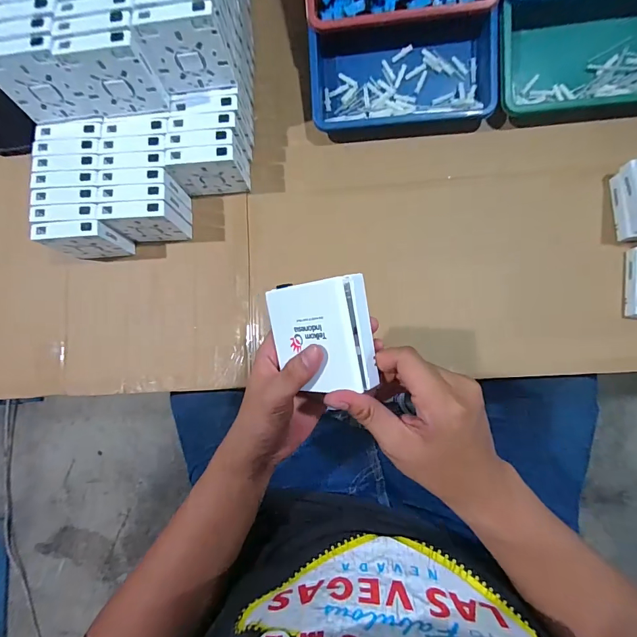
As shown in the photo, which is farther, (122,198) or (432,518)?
(122,198)

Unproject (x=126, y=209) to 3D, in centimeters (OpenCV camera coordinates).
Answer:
(-23.6, -13.4, 46.5)

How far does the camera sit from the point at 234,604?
32.8cm

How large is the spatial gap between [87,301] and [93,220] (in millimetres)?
140

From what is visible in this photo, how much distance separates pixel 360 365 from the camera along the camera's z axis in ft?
0.893

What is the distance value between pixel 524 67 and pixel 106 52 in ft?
1.703

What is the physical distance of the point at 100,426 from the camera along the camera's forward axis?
125.6 cm

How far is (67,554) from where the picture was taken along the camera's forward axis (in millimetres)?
1184

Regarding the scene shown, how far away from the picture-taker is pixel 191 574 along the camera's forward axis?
32.6 cm

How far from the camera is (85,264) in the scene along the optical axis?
1.789ft

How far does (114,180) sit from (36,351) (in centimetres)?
27.3

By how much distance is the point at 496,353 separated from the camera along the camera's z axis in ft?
1.565

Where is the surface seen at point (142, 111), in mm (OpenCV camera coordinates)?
(-219, -258, 470)

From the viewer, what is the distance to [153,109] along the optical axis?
0.458 m

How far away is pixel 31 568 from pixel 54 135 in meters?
1.386

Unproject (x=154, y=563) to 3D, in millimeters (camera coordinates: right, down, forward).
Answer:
(-145, 216, 332)

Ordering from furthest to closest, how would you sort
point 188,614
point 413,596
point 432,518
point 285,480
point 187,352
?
point 187,352 > point 285,480 > point 432,518 > point 188,614 > point 413,596

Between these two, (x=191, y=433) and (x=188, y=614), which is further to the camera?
(x=191, y=433)

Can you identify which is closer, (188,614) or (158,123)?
(188,614)

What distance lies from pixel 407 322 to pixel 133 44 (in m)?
0.439

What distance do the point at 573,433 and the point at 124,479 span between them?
1.300 m

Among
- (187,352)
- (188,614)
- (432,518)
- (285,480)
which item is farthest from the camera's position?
(187,352)

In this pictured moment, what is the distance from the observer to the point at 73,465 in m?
1.251
